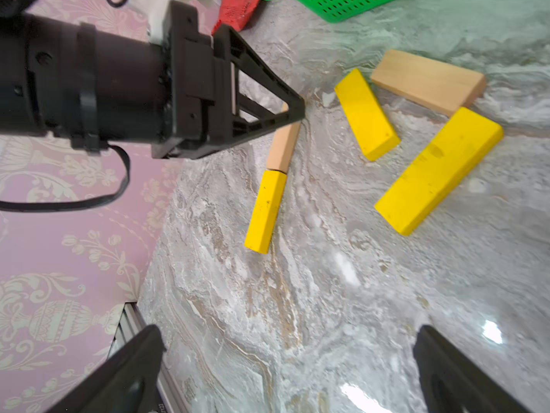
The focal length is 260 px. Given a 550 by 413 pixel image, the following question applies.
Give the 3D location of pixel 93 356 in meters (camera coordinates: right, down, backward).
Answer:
(-0.399, 0.307, -0.610)

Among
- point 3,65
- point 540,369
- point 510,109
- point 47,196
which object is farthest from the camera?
point 47,196

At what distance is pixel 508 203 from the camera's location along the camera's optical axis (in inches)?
6.20

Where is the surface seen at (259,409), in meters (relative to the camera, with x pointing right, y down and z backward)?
(-0.015, 0.185, -0.269)

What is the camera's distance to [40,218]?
507 mm

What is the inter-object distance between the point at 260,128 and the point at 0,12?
12.9 cm

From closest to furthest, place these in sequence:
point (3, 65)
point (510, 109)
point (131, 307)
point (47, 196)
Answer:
point (3, 65) < point (510, 109) < point (47, 196) < point (131, 307)

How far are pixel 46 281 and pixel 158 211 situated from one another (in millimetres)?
231

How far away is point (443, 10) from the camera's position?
0.21m

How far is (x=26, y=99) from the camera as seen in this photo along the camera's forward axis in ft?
0.40

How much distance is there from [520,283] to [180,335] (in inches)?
16.21

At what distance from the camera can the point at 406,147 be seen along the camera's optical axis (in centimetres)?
21.4

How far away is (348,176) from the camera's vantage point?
0.25 m

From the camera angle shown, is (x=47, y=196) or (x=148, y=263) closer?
(x=47, y=196)

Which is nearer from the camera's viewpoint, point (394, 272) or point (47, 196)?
point (394, 272)

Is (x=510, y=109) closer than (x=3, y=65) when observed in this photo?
No

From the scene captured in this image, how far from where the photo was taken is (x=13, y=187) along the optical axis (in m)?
0.48

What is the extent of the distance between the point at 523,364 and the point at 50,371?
0.76m

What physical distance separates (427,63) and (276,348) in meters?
0.28

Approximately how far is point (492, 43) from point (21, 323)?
78.9 centimetres

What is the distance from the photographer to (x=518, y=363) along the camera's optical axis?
0.465ft

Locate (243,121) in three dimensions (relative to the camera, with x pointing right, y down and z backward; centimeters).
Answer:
(-1.9, -5.0, -16.2)

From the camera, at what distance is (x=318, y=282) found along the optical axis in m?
0.25
